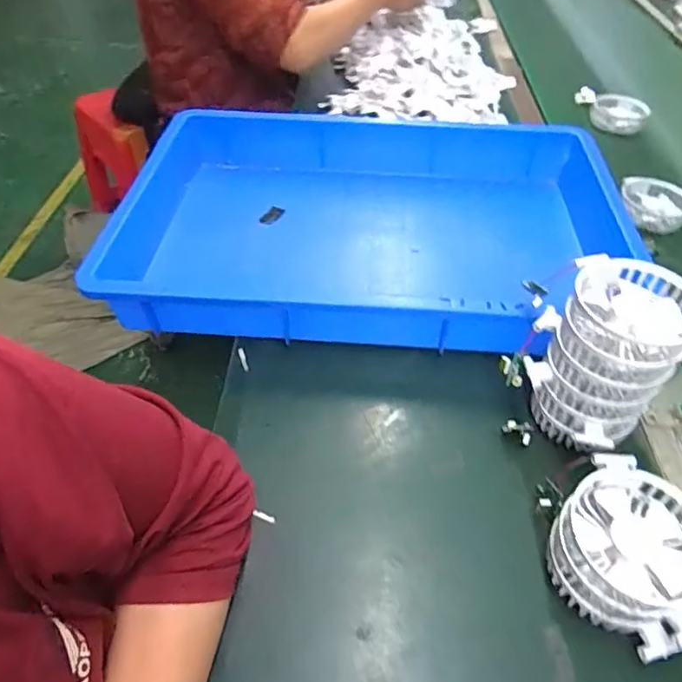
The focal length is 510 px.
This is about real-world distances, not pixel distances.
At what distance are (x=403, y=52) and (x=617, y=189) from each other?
48.1 centimetres

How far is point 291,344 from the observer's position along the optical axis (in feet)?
1.782

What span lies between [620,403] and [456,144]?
17.90 inches

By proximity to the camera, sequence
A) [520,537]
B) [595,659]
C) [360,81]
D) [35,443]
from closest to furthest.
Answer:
1. [35,443]
2. [595,659]
3. [520,537]
4. [360,81]

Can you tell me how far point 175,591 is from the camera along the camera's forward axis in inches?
12.85

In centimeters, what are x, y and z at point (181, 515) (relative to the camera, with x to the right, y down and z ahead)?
(-10.2, 11.3, 32.9)

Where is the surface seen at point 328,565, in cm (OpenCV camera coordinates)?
(-1.0, 17.9, 40.6)

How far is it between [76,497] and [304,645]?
0.720ft

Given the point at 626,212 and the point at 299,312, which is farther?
the point at 626,212

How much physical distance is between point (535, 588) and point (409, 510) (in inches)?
4.31

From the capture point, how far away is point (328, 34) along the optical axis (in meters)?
0.917

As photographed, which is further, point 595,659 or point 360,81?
point 360,81

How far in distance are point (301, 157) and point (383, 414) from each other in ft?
1.392

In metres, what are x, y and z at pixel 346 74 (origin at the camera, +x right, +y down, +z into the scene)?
(0.011, -0.493, 0.964)

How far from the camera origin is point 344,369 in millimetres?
524

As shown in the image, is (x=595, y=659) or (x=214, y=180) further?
(x=214, y=180)

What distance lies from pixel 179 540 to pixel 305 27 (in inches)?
32.89

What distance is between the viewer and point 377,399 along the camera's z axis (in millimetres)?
502

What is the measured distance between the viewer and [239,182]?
2.387ft

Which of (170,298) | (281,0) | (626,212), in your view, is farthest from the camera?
(281,0)

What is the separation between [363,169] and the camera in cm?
74.1

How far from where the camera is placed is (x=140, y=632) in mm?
309

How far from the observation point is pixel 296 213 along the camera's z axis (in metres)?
0.691
